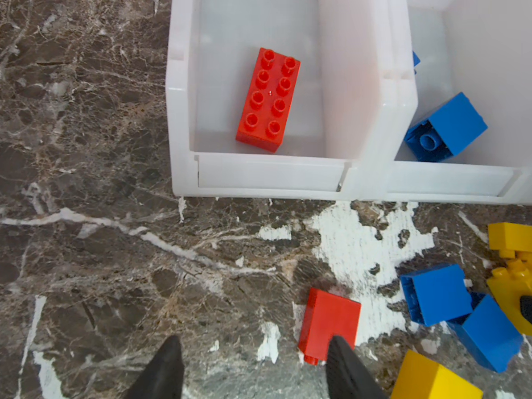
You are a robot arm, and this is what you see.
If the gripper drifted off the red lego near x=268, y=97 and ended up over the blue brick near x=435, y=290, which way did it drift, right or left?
Right
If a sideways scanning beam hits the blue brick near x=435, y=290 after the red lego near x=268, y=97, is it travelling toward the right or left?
Right
